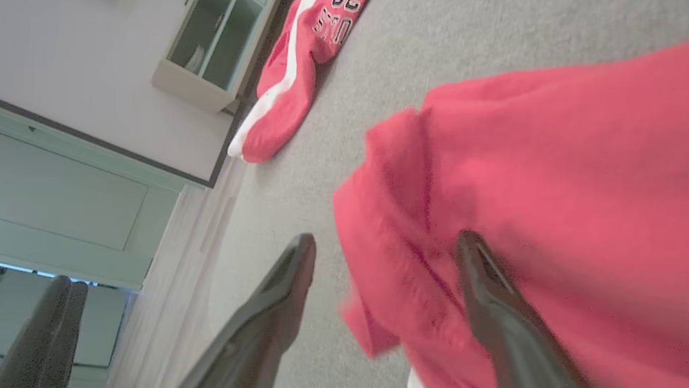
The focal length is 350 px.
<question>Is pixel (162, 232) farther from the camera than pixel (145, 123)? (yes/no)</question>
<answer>yes</answer>
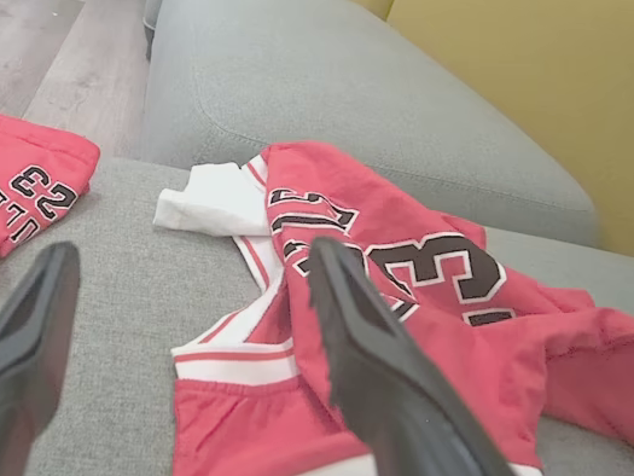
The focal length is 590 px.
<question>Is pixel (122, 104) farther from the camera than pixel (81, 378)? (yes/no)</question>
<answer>yes</answer>
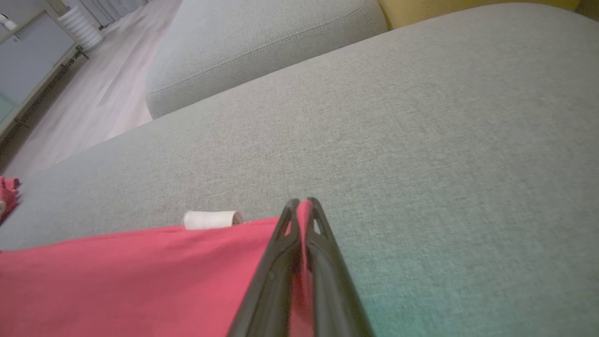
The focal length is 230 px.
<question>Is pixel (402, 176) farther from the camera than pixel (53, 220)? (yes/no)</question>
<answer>no</answer>
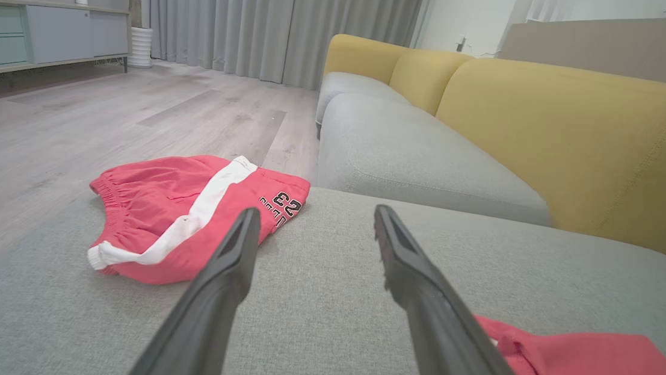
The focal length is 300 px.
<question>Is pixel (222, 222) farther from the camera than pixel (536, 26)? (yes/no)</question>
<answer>no</answer>
